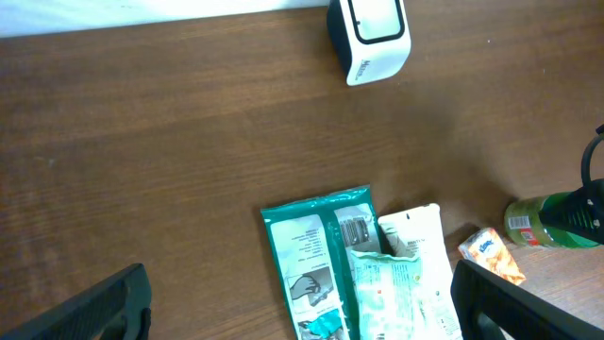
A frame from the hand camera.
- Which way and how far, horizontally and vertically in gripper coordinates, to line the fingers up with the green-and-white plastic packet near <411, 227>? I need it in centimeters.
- 13.4 cm right, 15.5 cm down
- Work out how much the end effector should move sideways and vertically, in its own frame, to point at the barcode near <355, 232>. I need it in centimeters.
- 6.4 cm right, 16.0 cm down
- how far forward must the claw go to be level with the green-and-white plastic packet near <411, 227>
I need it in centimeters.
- ~23.7 cm
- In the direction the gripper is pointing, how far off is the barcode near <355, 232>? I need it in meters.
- ~0.232 m
